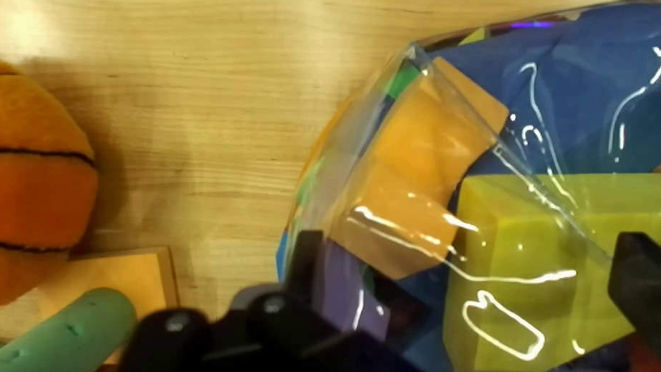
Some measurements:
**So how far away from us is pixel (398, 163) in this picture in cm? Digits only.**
19.2

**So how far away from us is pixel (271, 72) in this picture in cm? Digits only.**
32.8

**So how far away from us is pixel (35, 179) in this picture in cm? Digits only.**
27.0

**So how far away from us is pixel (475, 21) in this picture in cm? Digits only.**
31.4

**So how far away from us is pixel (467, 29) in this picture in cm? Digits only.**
31.3

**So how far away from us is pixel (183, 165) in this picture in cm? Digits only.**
34.2

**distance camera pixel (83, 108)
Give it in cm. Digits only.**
34.2

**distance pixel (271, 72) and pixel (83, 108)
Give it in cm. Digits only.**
11.9

